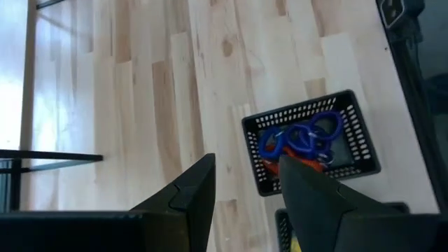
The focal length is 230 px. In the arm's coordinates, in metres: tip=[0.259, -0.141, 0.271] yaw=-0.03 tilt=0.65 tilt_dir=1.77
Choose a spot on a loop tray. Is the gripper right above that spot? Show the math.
Loop tray: at (311, 140)
Where the gripper would land: (260, 185)
Error right in the image ~ 0.074 m
Error up in the image ~ 0.061 m
Image right, in the arm's axes = (cos(yaw), sin(yaw)) = (cos(-0.03), sin(-0.03)) = (1.000, -0.030)
Image up, in the arm's axes = (-sin(yaw), cos(yaw)) = (0.030, 1.000)
Move = error right * image right + error up * image up = 0.074 * (1.000, -0.030) + 0.061 * (0.030, 1.000) = (0.076, 0.059) m
Goal = tip + move = (0.259, -0.141) + (0.076, 0.059) = (0.335, -0.082) m
Length of the move = sqrt(0.076**2 + 0.059**2) = 0.096 m
Lined up (within 0.02 m)? 0.096 >= 0.02, so no
